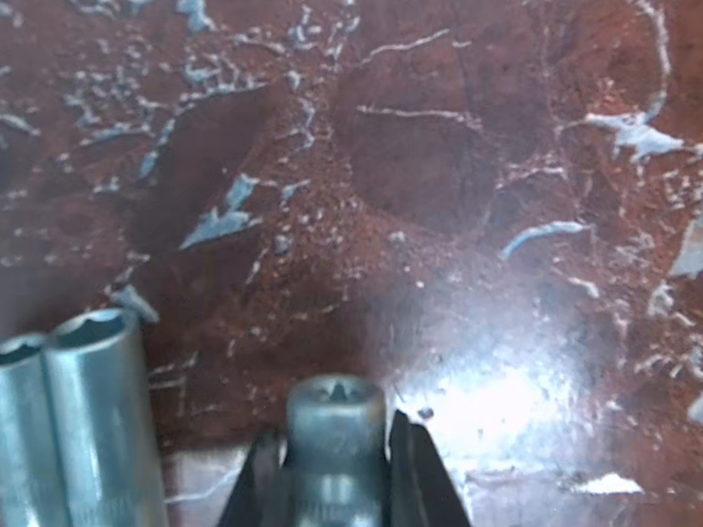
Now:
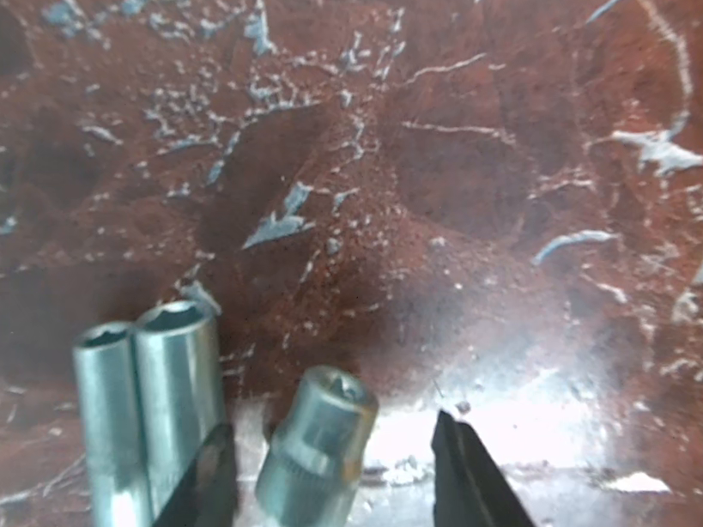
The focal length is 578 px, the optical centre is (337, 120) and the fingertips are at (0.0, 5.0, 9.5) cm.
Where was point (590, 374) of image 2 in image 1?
[560, 373]
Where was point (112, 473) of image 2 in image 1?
[25, 503]
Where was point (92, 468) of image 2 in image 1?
[1, 498]
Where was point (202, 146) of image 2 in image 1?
[131, 135]
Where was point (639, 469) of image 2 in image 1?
[611, 470]
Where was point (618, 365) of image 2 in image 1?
[590, 363]
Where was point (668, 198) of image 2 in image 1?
[644, 185]
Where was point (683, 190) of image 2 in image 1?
[660, 176]
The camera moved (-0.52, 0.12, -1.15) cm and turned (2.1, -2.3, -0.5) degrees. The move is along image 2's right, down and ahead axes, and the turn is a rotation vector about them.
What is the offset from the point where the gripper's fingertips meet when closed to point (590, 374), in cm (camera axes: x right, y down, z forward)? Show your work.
In image 1: (560, 373)
Lens distortion: small
With the camera's turn undone = (560, 373) rotated by (-2.1, 2.3, 0.5) degrees = (589, 405)
Shift in y = 405 - 374 = 31 px
Pixels from centre = 405 - 120 = 285 px
Depth = (focal length * move down - pixels from centre * move ahead) / shift = (578 * 0.12 - 285 * (-1.15)) / 31 = (69.36 - (-327.75)) / 31 = 397.11 / 31 = 12.8 cm
Right of the camera: about 5.6 cm
Down from the camera: about 5.3 cm
Offset = (right, down, depth) - fingertips = (5.6, 5.3, 12.8) - (0.0, 5.0, 9.5) = (5.6, 0.3, 3.3) cm
Between the fingers? no
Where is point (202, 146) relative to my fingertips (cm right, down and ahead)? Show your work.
In image 1: (131, 135)
Lens distortion: small
With the camera's turn undone = (131, 135) rotated by (-2.1, 2.3, 0.5) degrees = (156, 154)
Shift in x = 156 - 202 = -46 px
Pixels from centre = 156 - 337 = -181 px
Depth = (focal length * move right - pixels from centre * move ahead) / shift = (578 * (-0.52) - (-181) * (-1.15)) / (-46) = (-300.56 - 208.15) / (-46) = -508.71 / (-46) = 11.1 cm
Right of the camera = (x - centre x) * depth / focal length = (202 - 337) * 11.1 / 578 = -2.6 cm
Down from the camera = (y - centre y) * depth / focal length = (146 - 120) * 11.1 / 578 = 0.5 cm
Offset = (right, down, depth) - fingertips = (-2.6, 0.5, 11.1) - (0.0, 5.0, 9.5) = (-2.6, -4.5, 1.6) cm
Between the fingers? no
